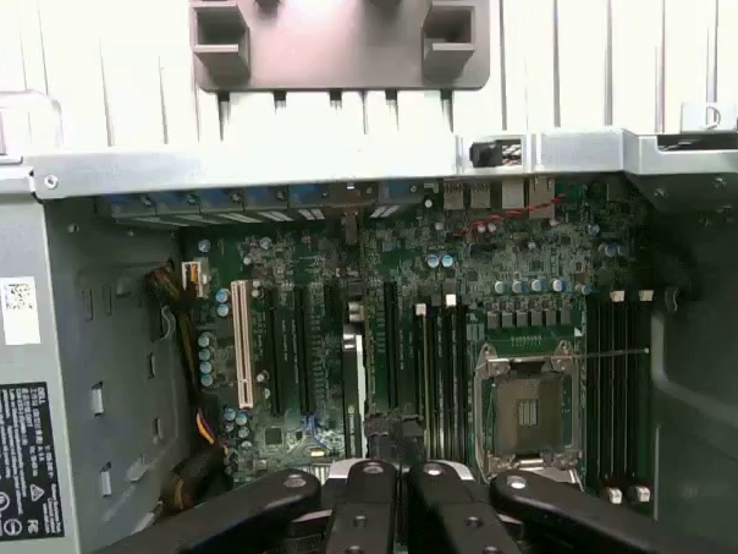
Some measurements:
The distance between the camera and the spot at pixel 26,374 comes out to 18.3 cm.
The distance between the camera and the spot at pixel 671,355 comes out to 33.0 cm.
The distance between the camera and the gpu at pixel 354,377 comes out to 26.5 cm.
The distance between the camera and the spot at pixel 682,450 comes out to 31.8 cm.
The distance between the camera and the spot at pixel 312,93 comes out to 34.6 cm.
